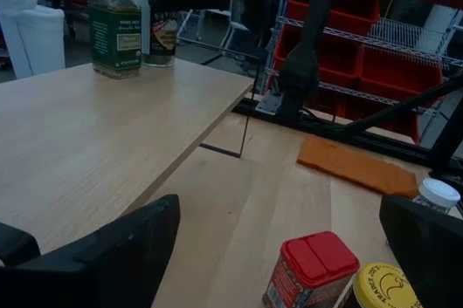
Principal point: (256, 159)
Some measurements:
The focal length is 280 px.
[request] What translation, in centimetres, carries the fingertip point onto the green-lidded spice jar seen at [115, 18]? Express it along the camera axes: x right, y down, z forward.
[reply] (-16.3, -17.2, 19.5)
[request] Work out the vector from the gripper's fingertips to the yellow lid, giving x, y, z in centimetres along the camera axes x right, y down, z forward.
[reply] (8.0, 7.4, 8.6)
